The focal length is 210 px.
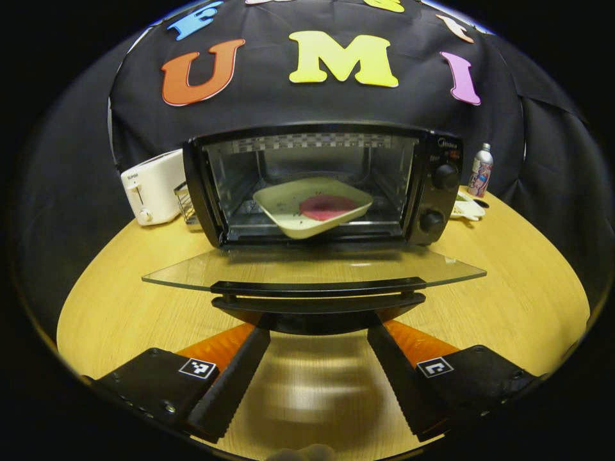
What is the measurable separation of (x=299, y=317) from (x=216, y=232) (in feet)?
0.66

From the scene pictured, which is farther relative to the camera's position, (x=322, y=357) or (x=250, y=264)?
(x=250, y=264)

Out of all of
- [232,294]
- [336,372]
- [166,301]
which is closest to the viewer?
[232,294]

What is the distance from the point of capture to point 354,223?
25.0 centimetres

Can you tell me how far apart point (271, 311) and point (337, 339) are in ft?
0.35

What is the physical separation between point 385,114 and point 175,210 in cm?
62.5

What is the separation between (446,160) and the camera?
175 millimetres

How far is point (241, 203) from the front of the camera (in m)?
0.31

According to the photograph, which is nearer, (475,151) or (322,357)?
(322,357)

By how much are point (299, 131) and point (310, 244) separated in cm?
15.1

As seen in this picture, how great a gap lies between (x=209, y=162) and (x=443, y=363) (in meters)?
0.28

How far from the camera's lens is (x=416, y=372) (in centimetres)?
5.9

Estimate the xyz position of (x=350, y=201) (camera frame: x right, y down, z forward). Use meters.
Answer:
(0.059, -0.046, 0.274)

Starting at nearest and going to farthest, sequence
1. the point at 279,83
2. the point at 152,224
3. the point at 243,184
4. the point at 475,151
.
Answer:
the point at 243,184, the point at 152,224, the point at 279,83, the point at 475,151

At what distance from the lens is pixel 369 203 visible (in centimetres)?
24.0

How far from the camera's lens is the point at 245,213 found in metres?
0.30

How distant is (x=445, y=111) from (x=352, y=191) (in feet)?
1.83

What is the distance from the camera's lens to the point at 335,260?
0.854 feet

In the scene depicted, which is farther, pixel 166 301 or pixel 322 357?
pixel 166 301

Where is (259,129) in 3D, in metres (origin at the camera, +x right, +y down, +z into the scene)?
(-0.050, -0.115, 0.178)

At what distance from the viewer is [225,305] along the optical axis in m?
0.11

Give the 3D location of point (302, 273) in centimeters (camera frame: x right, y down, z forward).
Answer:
(-0.7, 6.0, 24.4)

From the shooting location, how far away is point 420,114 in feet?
1.52
